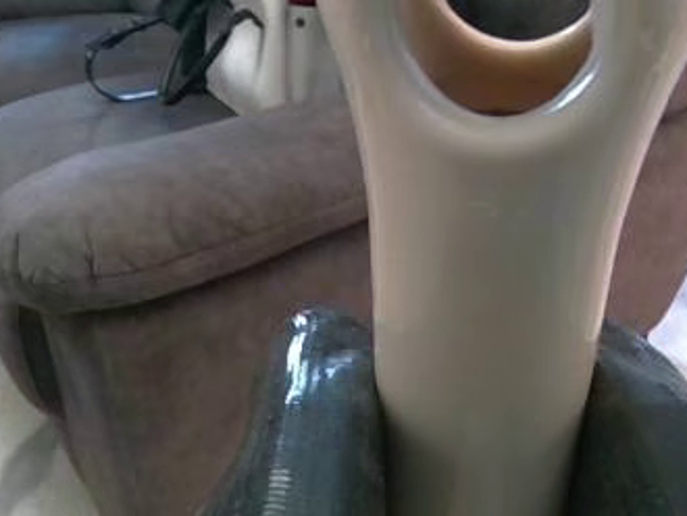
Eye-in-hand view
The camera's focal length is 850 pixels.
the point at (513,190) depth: 6.3 cm
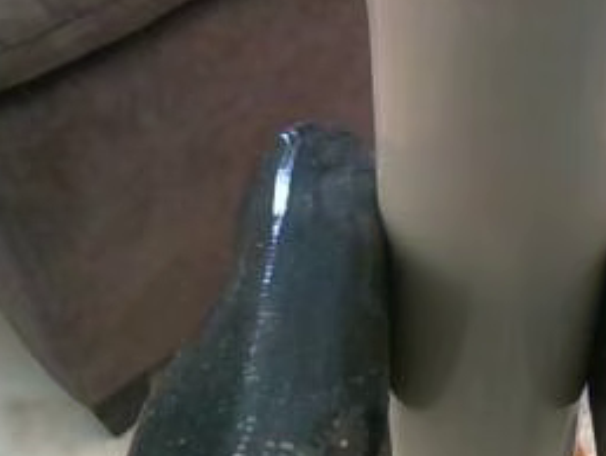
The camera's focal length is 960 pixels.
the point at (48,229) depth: 82.0 cm
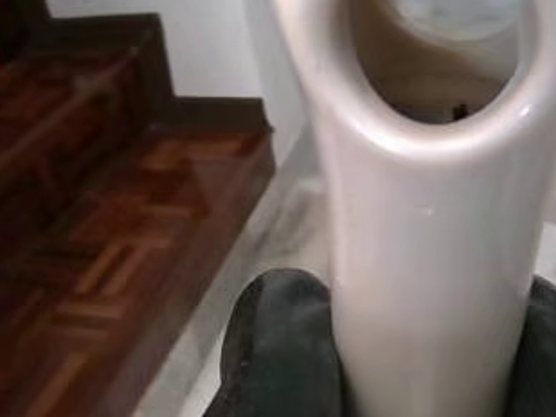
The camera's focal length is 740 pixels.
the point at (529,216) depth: 6.6 cm
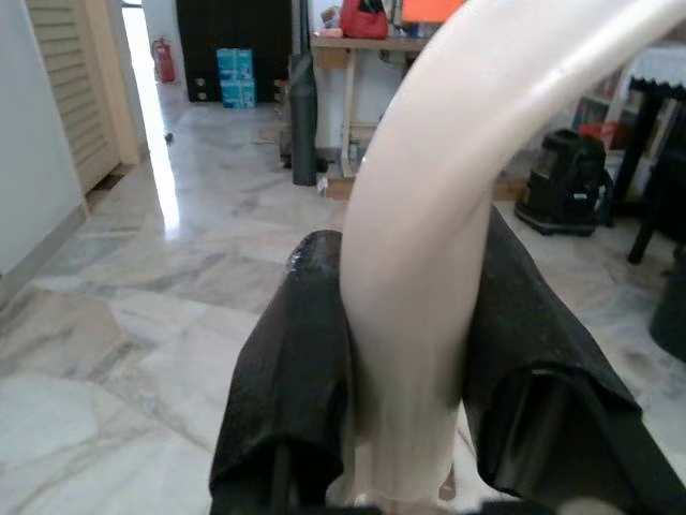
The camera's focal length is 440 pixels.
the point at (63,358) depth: 116.2 cm
